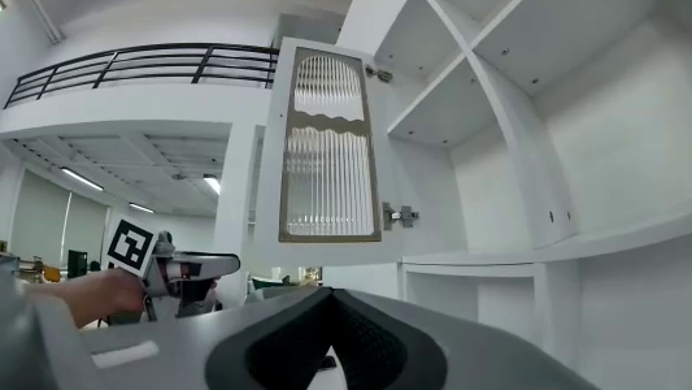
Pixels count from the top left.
<question>teleop here, will the door fit between the pads at 100 millimetres open?</question>
<answer>No.</answer>
<question>Can you measure the door at [326, 147] to the catch at [399, 215]?</question>
<answer>About 222 millimetres, straight-line.</answer>
<question>From this vantage point, how far off is the door?</question>
<answer>It's about 431 millimetres away.</answer>
<question>Find the depth of the catch.</question>
<answer>Somewhere near 425 millimetres.</answer>
